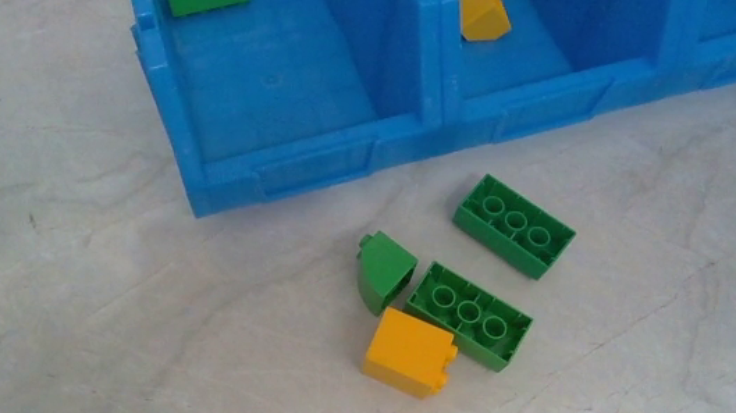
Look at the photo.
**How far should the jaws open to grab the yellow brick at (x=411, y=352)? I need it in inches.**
1.6in

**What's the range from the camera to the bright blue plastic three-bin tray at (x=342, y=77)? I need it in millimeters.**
400mm

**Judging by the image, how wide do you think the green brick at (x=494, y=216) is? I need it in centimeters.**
3.8cm

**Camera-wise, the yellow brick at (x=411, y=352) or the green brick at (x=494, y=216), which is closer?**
The yellow brick

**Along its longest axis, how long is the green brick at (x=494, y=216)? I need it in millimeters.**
63mm

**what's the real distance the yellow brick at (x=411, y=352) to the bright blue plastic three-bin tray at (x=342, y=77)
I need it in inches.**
8.7in

